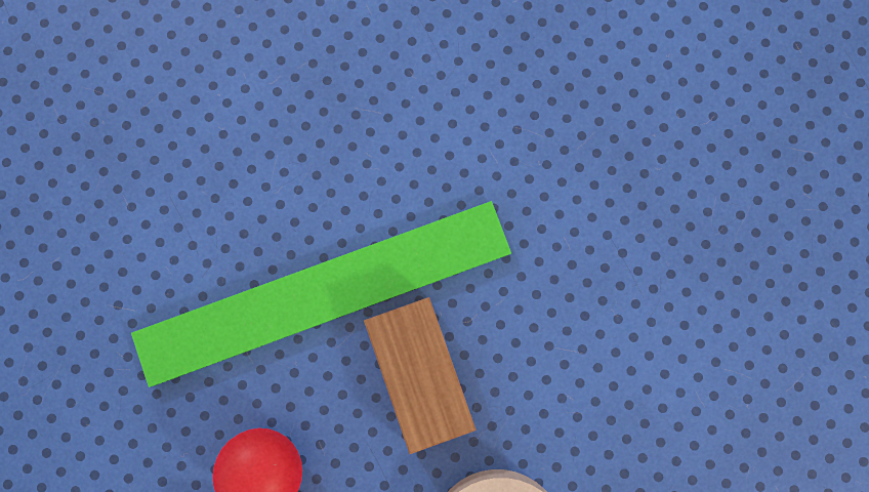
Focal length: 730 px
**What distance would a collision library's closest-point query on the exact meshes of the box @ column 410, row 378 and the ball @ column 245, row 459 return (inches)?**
2

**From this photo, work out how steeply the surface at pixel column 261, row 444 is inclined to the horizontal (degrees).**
53

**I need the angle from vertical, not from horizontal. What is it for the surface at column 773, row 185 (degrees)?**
90

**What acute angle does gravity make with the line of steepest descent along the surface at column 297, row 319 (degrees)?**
90

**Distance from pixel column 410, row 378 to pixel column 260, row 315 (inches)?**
3

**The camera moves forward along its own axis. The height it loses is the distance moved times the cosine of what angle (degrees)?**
6

